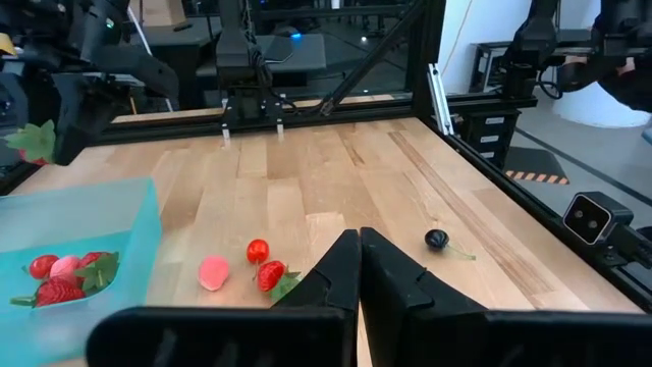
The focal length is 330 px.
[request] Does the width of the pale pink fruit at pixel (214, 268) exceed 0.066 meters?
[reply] no
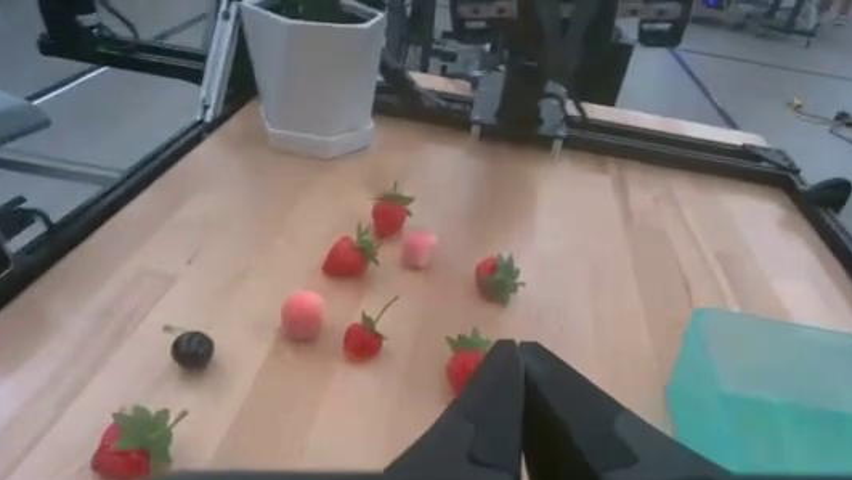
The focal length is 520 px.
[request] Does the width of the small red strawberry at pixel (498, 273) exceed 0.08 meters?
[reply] no
